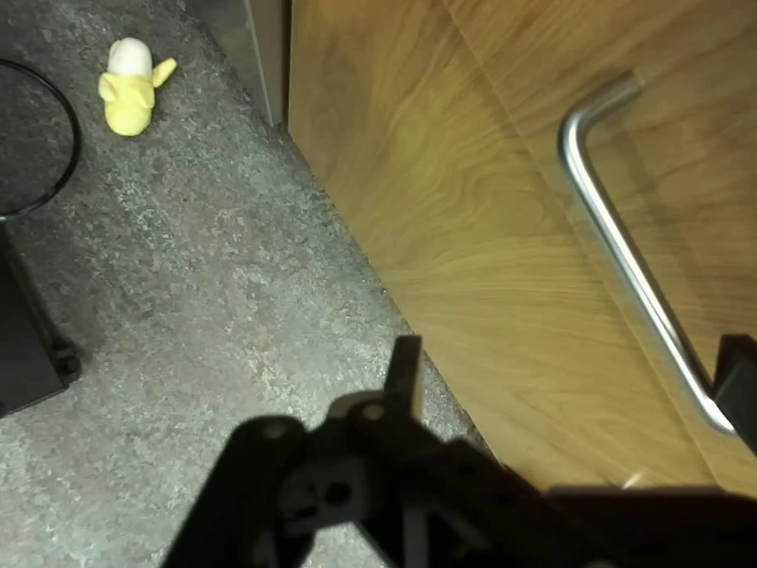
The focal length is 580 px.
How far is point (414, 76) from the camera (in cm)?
30.0
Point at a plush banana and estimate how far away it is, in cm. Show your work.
Position in the image: (128, 95)
Endpoints: (109, 127), (148, 46)
Apparent span = √((148 − 109)² + (127 − 46)²) = 90 px
Actual span ≈ 11.5 cm
Distance from the camera = focal length × actual span ÷ apparent span = 580 × 11.5 ÷ 90 = 74.1 cm
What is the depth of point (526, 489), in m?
0.089
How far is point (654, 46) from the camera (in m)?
0.156
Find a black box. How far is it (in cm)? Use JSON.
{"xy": [8, 316], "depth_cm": 65.3}
